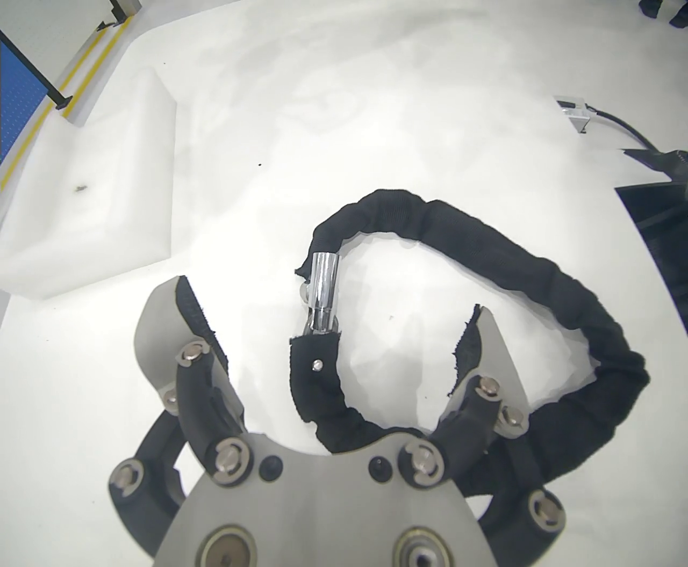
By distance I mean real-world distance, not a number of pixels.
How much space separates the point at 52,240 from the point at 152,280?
0.088 meters

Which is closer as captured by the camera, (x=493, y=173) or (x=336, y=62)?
(x=493, y=173)

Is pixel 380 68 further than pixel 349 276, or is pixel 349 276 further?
pixel 380 68

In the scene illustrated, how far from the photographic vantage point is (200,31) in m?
0.407

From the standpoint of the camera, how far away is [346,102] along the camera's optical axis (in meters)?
0.277

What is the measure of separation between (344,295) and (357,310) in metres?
0.015

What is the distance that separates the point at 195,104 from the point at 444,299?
382 mm

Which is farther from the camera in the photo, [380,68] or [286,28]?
[286,28]

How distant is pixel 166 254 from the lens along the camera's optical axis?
0.760ft

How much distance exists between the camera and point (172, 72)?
0.365 metres

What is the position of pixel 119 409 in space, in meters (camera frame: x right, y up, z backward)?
(-0.157, -0.091, -0.184)

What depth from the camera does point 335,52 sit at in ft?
1.041

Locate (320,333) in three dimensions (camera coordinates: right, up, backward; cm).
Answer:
(-0.6, -2.8, -16.3)

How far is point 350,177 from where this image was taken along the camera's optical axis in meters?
0.236

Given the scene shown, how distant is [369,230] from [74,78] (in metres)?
3.337

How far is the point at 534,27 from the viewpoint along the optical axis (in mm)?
287

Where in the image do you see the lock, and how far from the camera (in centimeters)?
[322, 292], 16.2 centimeters

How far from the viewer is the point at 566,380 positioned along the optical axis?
150 millimetres
